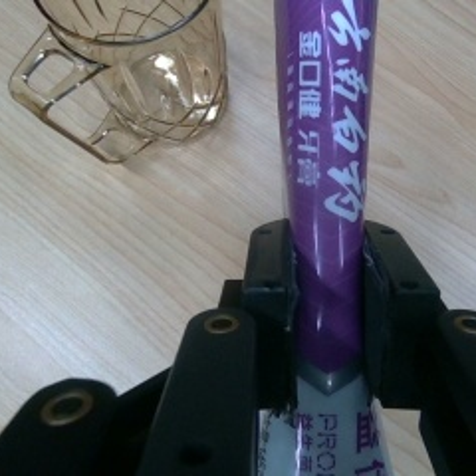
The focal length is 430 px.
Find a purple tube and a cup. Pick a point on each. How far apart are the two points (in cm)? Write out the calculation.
Purple tube: pixel (324, 26), depth: about 7.6 cm
Cup: pixel (141, 44), depth: about 16.8 cm
Offset in the image plane: about 7.2 cm
Depth offset = 16.8 - 7.6 = 9.2 cm
Straight-line distance = sqrt(offset in the image plane^2 + depth offset^2) = sqrt(7.2^2 + 9.2^2) = 11.7 cm
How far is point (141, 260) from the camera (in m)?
0.247
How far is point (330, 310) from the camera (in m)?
0.083
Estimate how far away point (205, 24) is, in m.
0.182
